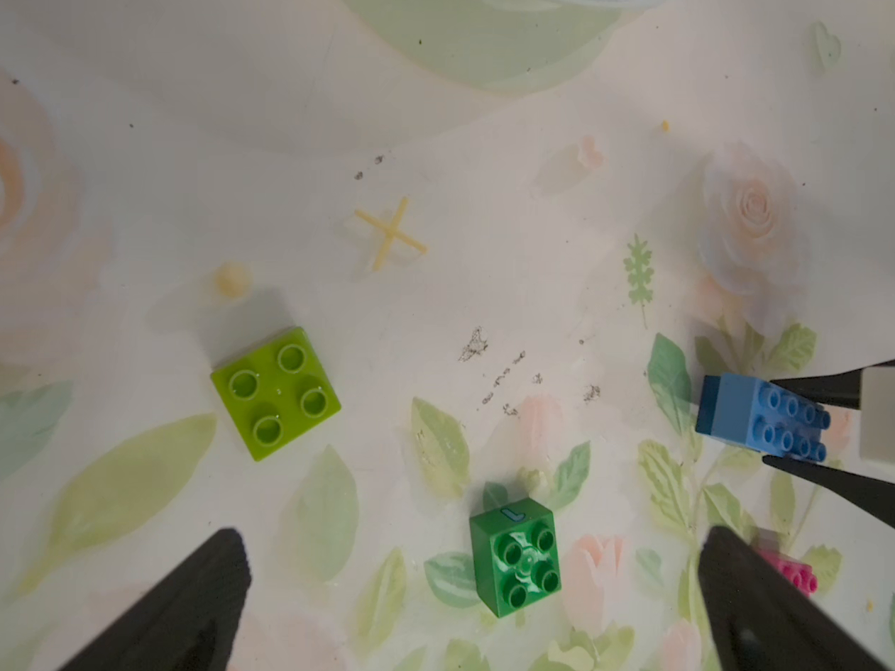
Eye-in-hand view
**Question:** Please say if the square green plastic brick seen at (277, 394) is on the left or right of the tool. Reply in plain English.
**Answer:** Left, judging by the image.

**Question:** After going 3 centimeters forward, am I still short of the square green plastic brick seen at (277, 394)?
**Answer:** Yes

**Question:** The flowered table sheet seen at (92, 125) is to the right of the end effector, true?
**Answer:** No

**Question:** Along the line the hand is pointing, how far ahead of the fingertips does the flowered table sheet seen at (92, 125) lie? Reply in plain English.
**Answer:** Around 10.5 centimeters to go.

